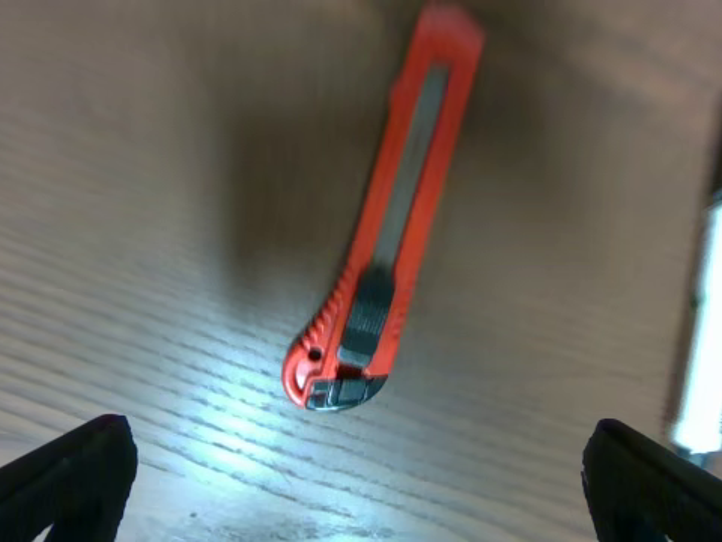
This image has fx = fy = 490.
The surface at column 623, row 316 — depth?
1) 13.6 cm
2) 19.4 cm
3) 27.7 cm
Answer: 2
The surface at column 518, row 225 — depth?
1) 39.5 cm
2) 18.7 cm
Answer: 2
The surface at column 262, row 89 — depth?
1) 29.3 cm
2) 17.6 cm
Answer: 2
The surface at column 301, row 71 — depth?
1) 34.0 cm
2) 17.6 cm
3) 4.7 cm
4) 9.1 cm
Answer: 2
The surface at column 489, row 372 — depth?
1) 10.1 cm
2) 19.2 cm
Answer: 2
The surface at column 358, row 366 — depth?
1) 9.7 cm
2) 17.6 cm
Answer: 2
